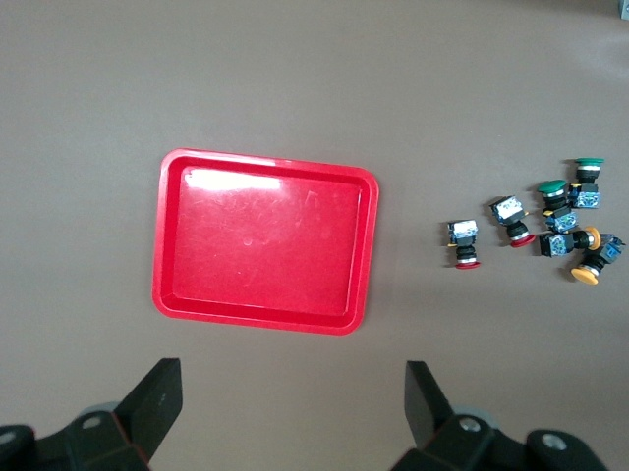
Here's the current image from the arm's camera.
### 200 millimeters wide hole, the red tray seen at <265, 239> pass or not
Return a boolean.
False

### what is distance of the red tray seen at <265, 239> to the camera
Roughly 24.3 inches from the viewpoint.

